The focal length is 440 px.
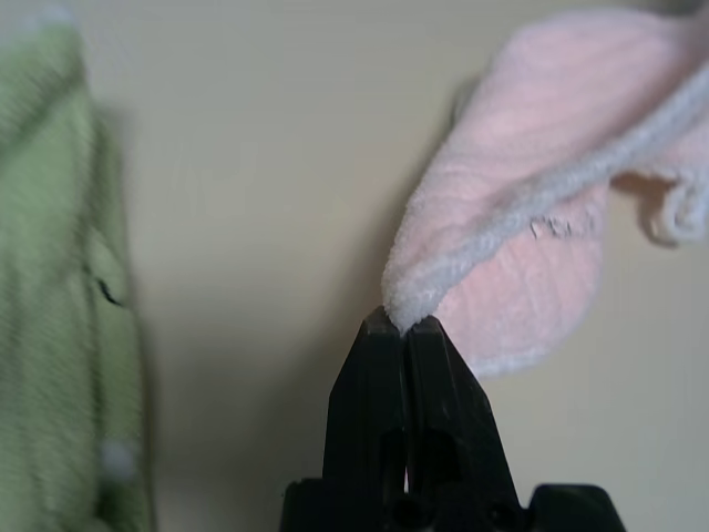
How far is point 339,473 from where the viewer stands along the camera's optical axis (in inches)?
2.53

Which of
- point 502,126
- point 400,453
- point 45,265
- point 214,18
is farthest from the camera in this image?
point 214,18

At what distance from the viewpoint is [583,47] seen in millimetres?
172

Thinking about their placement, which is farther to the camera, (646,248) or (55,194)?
(646,248)

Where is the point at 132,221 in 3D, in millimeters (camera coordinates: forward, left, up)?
(159, 81, 17)

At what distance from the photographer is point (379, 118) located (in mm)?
211

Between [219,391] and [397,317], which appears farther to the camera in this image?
[219,391]

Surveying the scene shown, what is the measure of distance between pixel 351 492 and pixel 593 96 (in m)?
0.169

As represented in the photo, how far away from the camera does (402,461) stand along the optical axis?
2.92 inches

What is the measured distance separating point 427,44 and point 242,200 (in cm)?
15.4

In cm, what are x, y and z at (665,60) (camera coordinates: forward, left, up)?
(17.0, -12.1, 8.2)

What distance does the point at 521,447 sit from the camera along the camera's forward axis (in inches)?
5.78

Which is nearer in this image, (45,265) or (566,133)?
(45,265)

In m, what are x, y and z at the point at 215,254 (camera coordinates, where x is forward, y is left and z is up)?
(0.158, 0.051, 0.005)

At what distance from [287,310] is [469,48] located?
0.200 m

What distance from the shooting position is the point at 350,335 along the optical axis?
15.3 centimetres

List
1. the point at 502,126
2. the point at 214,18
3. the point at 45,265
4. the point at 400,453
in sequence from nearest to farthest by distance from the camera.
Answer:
the point at 400,453, the point at 45,265, the point at 502,126, the point at 214,18

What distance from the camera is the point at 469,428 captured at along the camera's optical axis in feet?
0.236

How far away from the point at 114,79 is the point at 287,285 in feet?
0.414

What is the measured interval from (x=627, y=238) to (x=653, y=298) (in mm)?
30

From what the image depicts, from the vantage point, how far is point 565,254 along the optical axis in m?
0.153

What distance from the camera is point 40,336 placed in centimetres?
10.1

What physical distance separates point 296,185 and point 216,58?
0.281 feet
